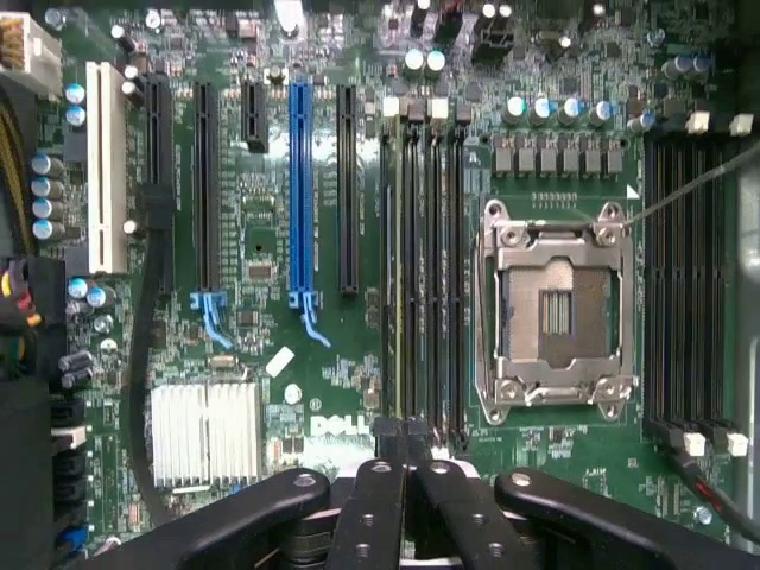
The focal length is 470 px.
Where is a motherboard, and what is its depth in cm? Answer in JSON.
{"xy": [410, 184], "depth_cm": 21.1}
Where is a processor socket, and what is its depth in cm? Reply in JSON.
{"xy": [552, 296], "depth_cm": 21.6}
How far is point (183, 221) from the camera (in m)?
0.208
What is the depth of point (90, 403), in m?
0.206
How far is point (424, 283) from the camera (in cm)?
21.3
